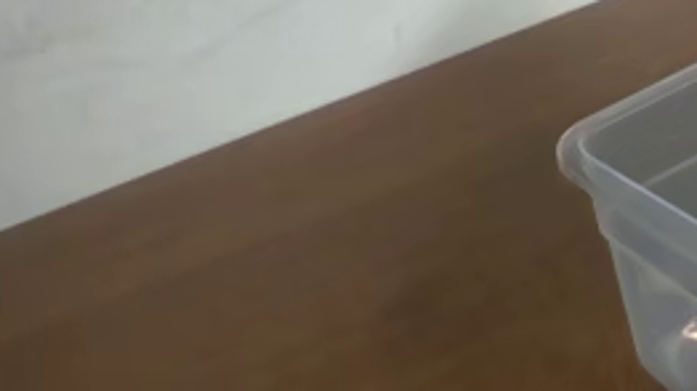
1. If you stretched a string from the spot at pixel <403, 134> straight to the spot at pixel <586, 38>, how long would it be? Answer in a sentence.
Measured in 3D, the distance from the spot at pixel <403, 134> to the spot at pixel <586, 38> is 14.9 centimeters.
2. Camera distance of the spot at pixel <216, 179>? Answer in a sentence.
Relative to the camera, the spot at pixel <216, 179> sits at a depth of 58.9 centimeters.
3. Which lies at the greater depth: the spot at pixel <30, 3> or the spot at pixel <626, 288>? Answer in a sentence.
Comparing how far the spot at pixel <30, 3> and the spot at pixel <626, 288> are from the camera, the farther is the spot at pixel <30, 3>.
4. From the camera, how far is the spot at pixel <573, 320>? Answer in a sentence.
From the viewpoint of this photo, the spot at pixel <573, 320> is 36.2 centimeters away.
5. Compute the depth of the spot at pixel <586, 38> in camera coordinates. Answer in a sentence.
The picture puts the spot at pixel <586, 38> at a depth of 59.2 centimeters.
